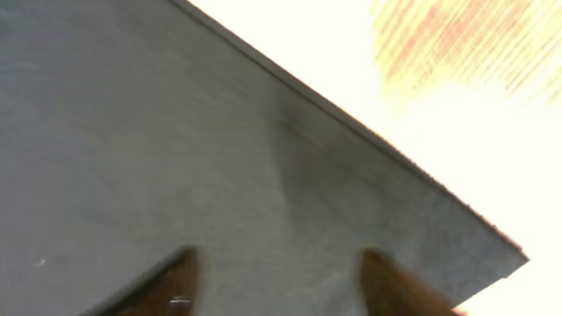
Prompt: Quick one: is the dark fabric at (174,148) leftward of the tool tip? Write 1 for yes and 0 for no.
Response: 1

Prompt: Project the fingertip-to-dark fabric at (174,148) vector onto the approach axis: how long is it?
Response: 8.3 cm.

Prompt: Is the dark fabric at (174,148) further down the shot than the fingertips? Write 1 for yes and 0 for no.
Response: 0.

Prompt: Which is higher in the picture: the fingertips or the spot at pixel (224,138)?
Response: The spot at pixel (224,138).

